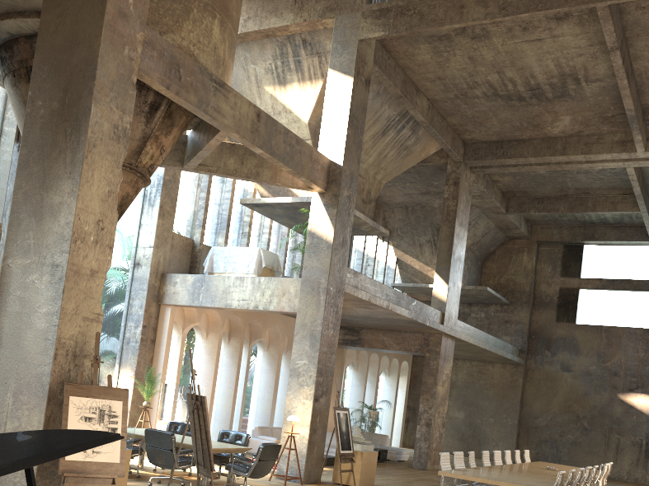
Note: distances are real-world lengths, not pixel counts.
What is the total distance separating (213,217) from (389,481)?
43.5 m

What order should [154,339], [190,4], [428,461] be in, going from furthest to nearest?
[428,461] > [154,339] > [190,4]

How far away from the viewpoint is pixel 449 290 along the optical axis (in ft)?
68.0

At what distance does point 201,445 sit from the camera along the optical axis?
29.5 feet

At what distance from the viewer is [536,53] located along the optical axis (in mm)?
16016

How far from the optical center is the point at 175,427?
514 inches

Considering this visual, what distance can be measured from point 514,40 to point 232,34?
21.0 ft

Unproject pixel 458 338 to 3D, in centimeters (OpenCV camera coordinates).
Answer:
(392, 282, 2127)

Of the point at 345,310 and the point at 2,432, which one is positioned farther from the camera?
the point at 345,310

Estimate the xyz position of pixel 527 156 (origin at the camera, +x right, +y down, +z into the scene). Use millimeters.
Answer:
(5511, -2296, 20492)

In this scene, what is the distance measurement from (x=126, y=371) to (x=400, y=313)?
6501 mm

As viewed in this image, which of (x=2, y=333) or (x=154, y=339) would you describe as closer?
(x=2, y=333)

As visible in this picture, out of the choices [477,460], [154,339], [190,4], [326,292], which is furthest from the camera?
[477,460]

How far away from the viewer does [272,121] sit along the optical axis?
12820 millimetres

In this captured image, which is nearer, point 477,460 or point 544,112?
point 544,112

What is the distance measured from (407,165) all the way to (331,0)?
21.0ft

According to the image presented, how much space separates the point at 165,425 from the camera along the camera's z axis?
15073 millimetres

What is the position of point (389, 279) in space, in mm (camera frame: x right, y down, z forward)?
(2504, 1428, 28103)

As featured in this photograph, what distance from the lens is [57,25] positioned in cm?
864

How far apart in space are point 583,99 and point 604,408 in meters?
13.6

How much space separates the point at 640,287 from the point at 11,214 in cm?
2430

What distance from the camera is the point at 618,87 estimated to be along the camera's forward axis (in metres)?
17.1

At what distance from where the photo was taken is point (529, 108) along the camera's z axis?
1867 cm
